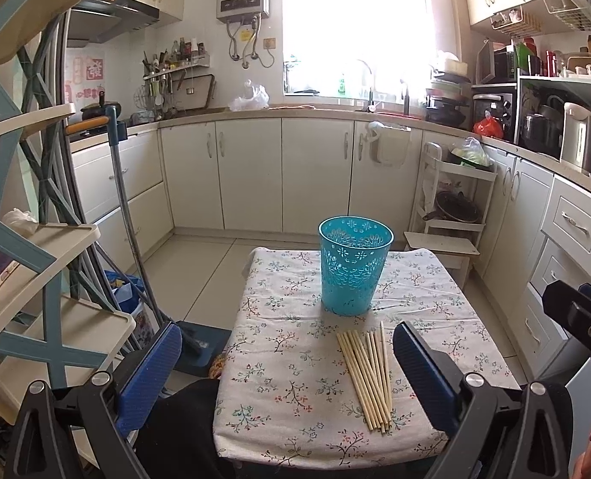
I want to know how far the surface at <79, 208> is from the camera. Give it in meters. Somewhere near 0.392 meters.
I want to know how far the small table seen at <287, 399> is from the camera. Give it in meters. Somewhere near 0.327 meters.
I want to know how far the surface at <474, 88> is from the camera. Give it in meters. Somewhere near 1.304 meters.
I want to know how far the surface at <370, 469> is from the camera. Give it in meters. Somewhere near 0.236 meters.
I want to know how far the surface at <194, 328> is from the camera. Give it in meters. Somewhere near 0.971 meters.
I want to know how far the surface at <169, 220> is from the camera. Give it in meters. Somewhere near 1.605 meters.
